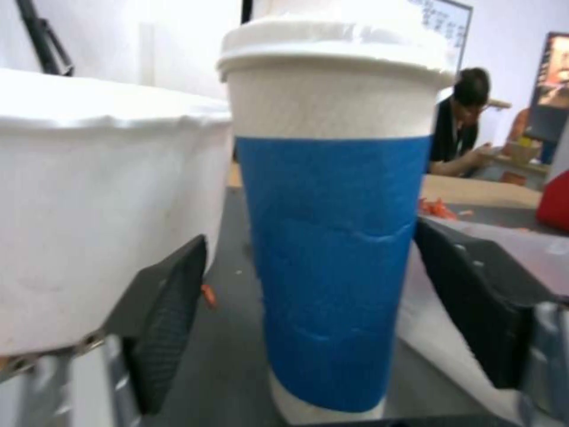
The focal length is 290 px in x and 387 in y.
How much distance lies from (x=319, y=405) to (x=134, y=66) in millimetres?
589

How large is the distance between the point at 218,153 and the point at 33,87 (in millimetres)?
196

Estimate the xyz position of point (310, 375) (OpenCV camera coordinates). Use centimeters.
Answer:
(1.0, 4.5, 10.8)

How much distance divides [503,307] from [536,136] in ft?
5.472

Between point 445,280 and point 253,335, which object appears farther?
point 253,335

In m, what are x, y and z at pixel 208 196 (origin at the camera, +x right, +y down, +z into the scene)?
(-0.041, -0.008, 0.158)

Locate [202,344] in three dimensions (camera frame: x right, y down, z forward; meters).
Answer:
(-0.044, 0.052, 0.155)

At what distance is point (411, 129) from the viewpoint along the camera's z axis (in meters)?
0.085

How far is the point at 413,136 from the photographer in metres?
0.087

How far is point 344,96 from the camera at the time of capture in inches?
3.02

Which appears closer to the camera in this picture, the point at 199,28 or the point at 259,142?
the point at 259,142

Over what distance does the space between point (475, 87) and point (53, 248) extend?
2097 millimetres

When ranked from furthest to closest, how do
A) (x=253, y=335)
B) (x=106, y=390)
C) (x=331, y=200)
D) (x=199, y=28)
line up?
(x=199, y=28) > (x=253, y=335) > (x=331, y=200) > (x=106, y=390)

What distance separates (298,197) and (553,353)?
0.228 ft

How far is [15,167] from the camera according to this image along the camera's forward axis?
0.095 meters

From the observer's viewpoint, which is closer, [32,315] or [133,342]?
[133,342]

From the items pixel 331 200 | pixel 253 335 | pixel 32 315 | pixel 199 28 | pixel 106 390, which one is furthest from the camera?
pixel 199 28

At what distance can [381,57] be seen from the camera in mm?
74

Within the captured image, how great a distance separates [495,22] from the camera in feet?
9.043

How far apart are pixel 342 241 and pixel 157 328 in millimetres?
57

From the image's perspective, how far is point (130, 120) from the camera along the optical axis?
0.347 feet

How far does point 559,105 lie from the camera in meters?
1.253

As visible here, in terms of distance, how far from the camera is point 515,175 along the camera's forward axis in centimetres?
143.4
